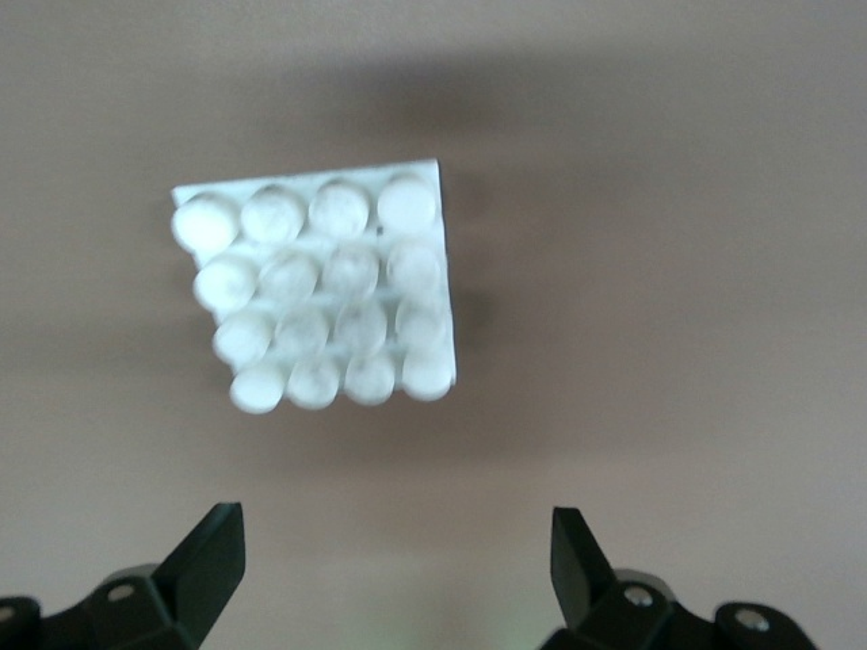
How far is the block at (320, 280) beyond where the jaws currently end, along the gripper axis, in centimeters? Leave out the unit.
11.3

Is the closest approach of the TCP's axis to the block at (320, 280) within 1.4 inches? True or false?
False

